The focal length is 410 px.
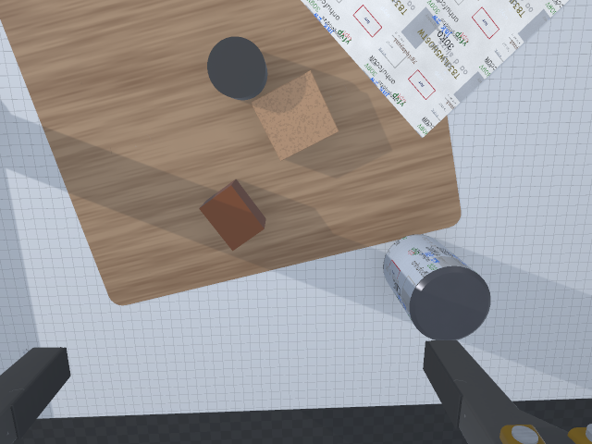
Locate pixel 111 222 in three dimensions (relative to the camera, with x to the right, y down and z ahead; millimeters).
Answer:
(-203, 1, 452)

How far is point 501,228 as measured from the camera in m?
0.467

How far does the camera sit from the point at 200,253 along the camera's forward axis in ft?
1.522

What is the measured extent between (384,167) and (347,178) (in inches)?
1.64

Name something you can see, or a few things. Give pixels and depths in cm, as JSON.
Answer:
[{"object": "block", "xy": [233, 215], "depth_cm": 41.0}, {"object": "cylinder", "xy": [237, 68], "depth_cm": 37.0}, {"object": "box", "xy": [295, 116], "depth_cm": 40.0}, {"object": "can", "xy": [436, 288], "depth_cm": 36.3}]

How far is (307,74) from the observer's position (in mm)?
391

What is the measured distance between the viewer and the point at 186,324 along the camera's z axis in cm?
48.5

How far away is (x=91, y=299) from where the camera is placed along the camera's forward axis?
0.474 m

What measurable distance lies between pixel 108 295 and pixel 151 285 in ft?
0.167

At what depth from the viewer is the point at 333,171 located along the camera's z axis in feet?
1.460

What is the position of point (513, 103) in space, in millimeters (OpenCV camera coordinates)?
(229, -125, 433)

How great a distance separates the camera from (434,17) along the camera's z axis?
16.12 inches

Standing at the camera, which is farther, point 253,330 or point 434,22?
point 253,330

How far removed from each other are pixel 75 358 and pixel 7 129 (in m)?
0.270

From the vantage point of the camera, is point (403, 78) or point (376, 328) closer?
point (403, 78)

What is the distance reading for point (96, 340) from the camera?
48.7 centimetres

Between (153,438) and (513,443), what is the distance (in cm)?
147.6
